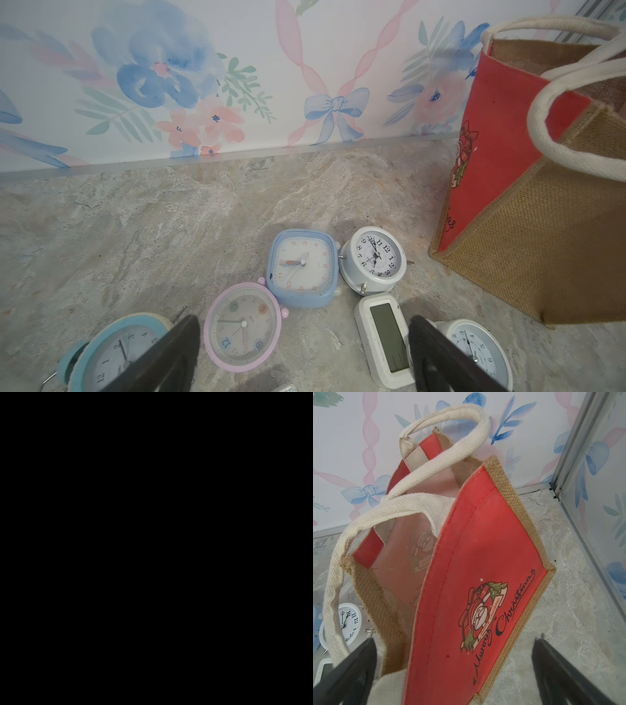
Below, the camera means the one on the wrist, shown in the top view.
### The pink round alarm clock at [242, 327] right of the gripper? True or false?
False

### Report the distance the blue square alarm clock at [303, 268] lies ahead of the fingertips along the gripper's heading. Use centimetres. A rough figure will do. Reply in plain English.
Only counting the approach direction, the blue square alarm clock at [303, 268] is forward of the fingertip plane by 15cm.

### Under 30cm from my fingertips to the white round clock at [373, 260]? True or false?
True

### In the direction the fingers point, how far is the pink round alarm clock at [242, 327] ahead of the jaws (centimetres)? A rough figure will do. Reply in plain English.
Moving straight along its axis, the tool tip reaches the level of the pink round alarm clock at [242, 327] after 10cm.

